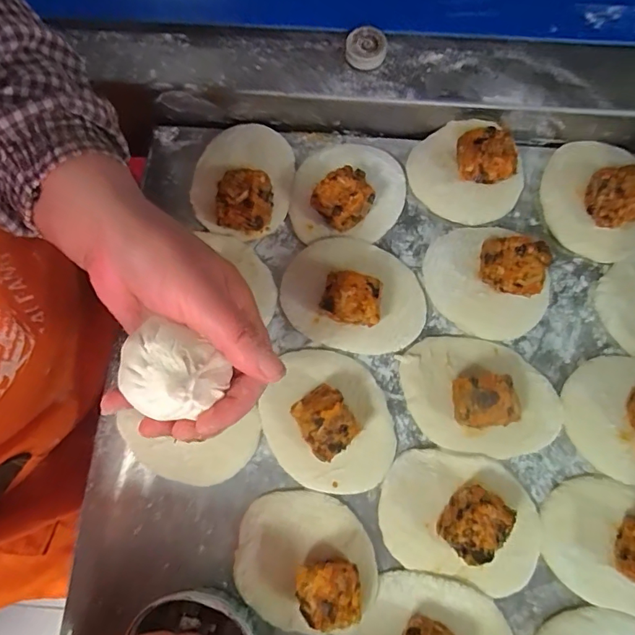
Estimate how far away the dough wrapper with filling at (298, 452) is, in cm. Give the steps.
Edges: (326, 349), (326, 493)
True span ≈ 9.7 cm
Span in the image = 493 - 349 = 144 px
Focal length ≈ 470 px
Depth = focal length * true span / span in the image = 470 * 9.7 / 144 = 31.7 cm
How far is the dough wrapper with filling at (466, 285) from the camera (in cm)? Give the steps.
Edges: (422, 283), (549, 283)
True span ≈ 9.2 cm
Span in the image = 549 - 422 = 127 px
Depth = focal length * true span / span in the image = 470 * 9.2 / 127 = 34.0 cm
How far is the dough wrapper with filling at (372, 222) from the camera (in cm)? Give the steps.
Edges: (291, 194), (406, 194)
True span ≈ 8.7 cm
Span in the image = 406 - 291 = 115 px
Depth = focal length * true span / span in the image = 470 * 8.7 / 115 = 35.6 cm
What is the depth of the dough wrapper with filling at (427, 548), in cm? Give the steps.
Edges: (378, 523), (540, 523)
True span ≈ 10.4 cm
Span in the image = 540 - 378 = 162 px
Depth = focal length * true span / span in the image = 470 * 10.4 / 162 = 30.2 cm
